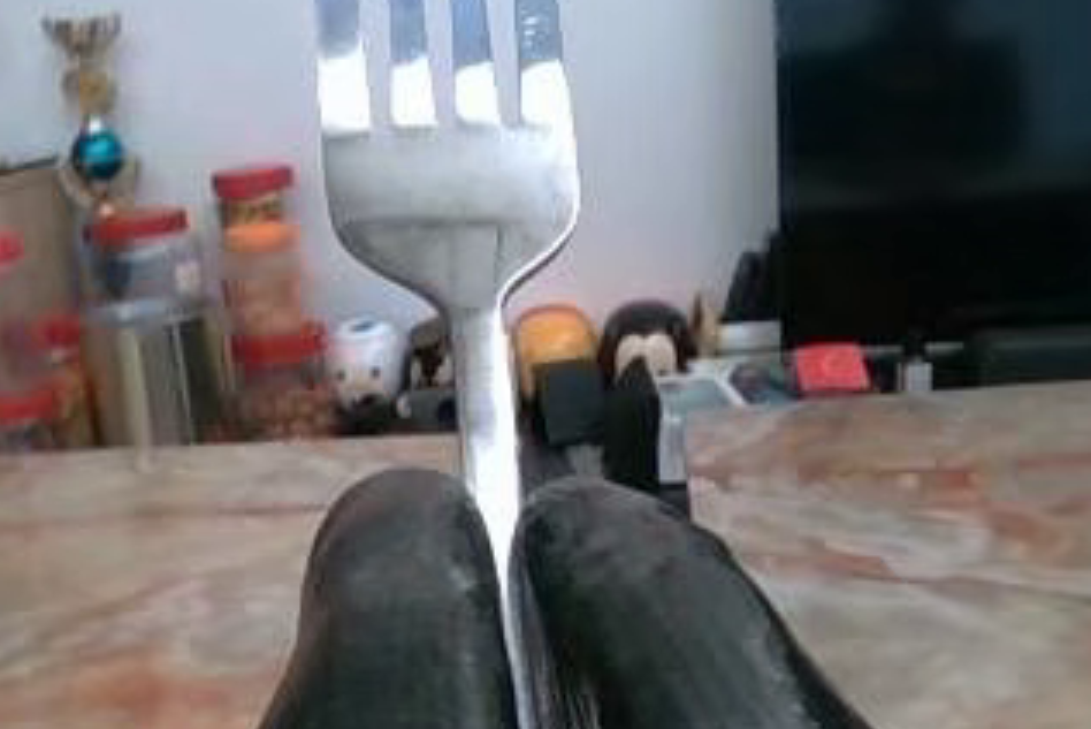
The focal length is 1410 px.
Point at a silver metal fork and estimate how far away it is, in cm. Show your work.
Location: (460, 205)
Endpoints: (330, 188), (574, 162)
Size in pixels = √((574 − 330)² + (188 − 162)²) = 245 px
Actual size ≈ 2.2 cm
Distance = focal length × actual size / size in pixels = 1410 × 2.2 / 245 = 12.7 cm
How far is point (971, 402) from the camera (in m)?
0.91
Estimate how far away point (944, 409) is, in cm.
90.2
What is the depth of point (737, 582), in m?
0.08
